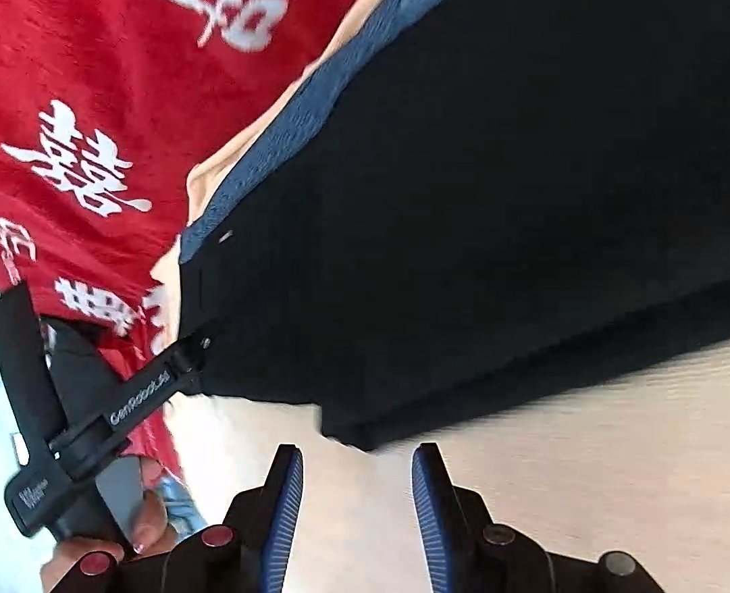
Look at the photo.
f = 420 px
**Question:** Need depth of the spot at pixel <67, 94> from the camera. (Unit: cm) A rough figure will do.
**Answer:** Approx. 26 centimeters.

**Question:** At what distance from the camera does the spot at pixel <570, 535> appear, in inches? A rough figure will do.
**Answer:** Approx. 6 inches.

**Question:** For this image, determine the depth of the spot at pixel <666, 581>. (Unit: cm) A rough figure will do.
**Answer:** Approx. 10 centimeters.

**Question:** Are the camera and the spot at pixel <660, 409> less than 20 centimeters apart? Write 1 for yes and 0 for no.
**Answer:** 1

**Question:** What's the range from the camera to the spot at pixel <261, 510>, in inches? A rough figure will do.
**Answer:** Approx. 3 inches.

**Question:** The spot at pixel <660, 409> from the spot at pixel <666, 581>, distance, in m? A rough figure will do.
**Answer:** Approx. 0.08 meters.

